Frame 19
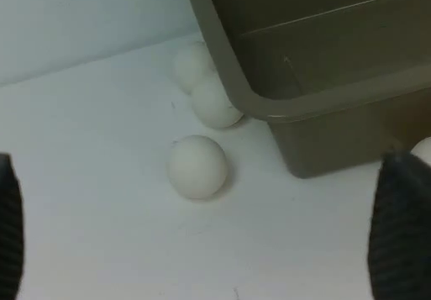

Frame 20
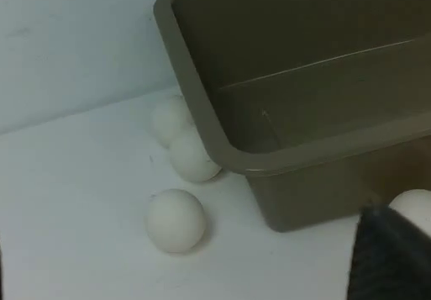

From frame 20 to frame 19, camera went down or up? down
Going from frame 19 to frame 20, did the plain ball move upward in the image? no
